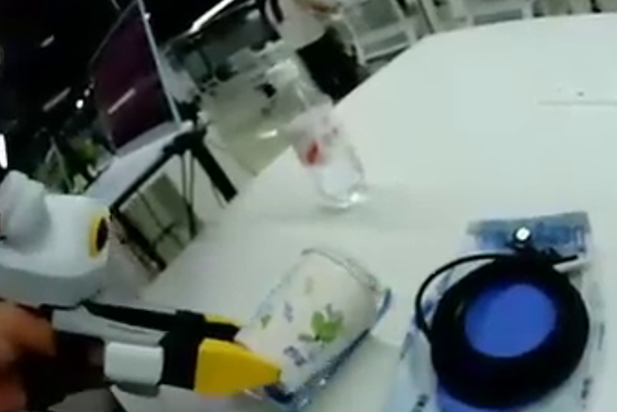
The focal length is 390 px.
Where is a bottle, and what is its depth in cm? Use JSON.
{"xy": [320, 142], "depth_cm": 39.4}
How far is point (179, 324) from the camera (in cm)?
25.5
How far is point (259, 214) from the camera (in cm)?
55.0
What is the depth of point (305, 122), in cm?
38.3
